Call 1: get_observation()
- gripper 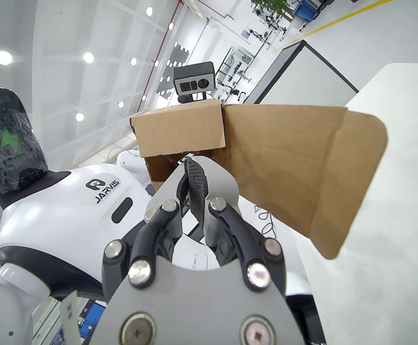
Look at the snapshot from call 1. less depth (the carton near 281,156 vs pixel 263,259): pixel 263,259
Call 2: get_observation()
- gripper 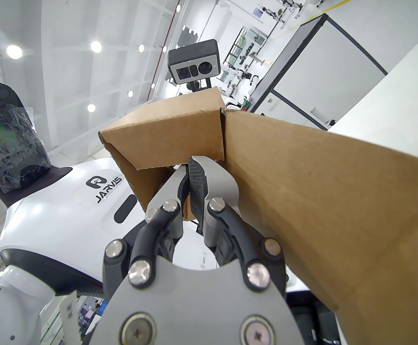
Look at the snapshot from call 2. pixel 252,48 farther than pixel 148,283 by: 537.1 cm
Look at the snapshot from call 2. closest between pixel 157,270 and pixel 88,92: pixel 157,270
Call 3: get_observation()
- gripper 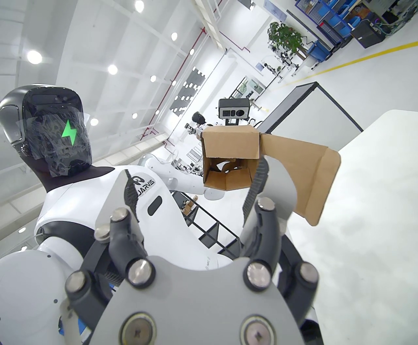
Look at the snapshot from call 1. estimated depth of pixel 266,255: 6.7 cm
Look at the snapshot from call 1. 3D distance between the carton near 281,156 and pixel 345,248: 40.8 cm
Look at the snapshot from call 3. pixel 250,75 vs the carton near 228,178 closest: the carton near 228,178
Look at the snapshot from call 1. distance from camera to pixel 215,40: 592.1 cm
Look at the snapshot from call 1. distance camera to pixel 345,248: 33.5 cm
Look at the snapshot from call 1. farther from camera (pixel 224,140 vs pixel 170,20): pixel 170,20
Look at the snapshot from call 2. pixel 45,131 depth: 368.1 cm
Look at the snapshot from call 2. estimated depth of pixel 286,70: 75.2 cm
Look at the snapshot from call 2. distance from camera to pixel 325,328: 58.6 cm
